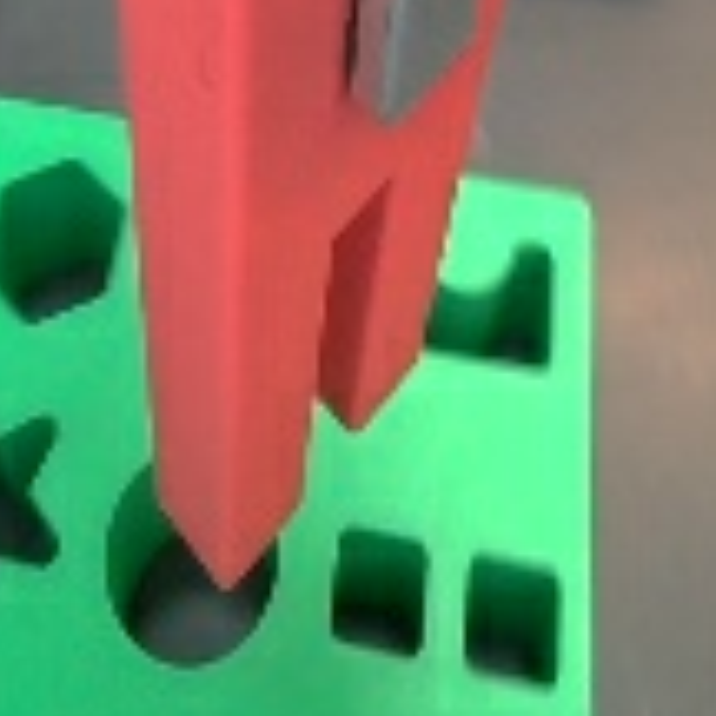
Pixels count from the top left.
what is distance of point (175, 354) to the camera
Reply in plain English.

Close to 18.1 cm.

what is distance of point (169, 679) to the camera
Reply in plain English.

Close to 30.5 cm.

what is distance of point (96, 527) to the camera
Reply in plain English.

Close to 32.1 cm.

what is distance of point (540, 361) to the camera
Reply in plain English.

Close to 36.9 cm.

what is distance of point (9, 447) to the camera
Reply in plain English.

Close to 33.5 cm.

